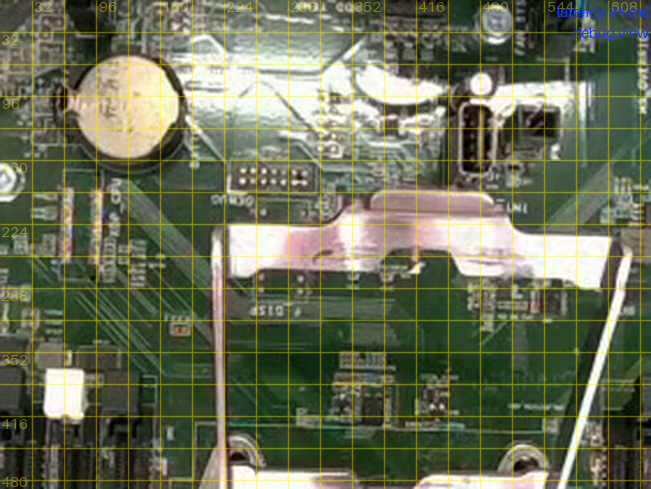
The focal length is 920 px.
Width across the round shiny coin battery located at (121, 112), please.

2 centimetres

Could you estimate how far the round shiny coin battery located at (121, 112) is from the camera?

17 centimetres

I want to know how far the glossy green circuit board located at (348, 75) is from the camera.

18 centimetres

